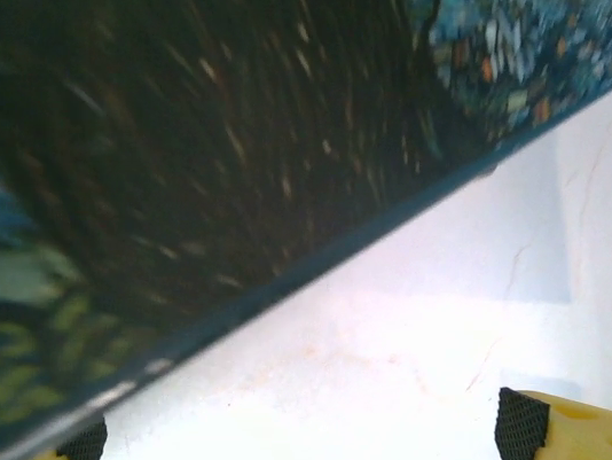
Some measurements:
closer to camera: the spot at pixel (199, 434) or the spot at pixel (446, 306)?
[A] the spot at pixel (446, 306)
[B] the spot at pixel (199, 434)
[B]
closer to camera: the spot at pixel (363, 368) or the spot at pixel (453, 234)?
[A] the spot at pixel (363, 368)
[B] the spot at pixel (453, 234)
[A]
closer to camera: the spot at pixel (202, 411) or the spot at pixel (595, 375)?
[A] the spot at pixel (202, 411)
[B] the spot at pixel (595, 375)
[A]
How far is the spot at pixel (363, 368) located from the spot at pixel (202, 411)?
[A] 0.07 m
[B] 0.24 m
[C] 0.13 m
[A]
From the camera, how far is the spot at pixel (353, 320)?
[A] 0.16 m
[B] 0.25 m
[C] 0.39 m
[A]
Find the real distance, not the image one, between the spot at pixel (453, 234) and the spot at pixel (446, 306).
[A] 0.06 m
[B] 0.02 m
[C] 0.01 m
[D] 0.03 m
[D]
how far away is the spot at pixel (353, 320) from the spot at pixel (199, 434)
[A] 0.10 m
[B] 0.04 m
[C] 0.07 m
[C]
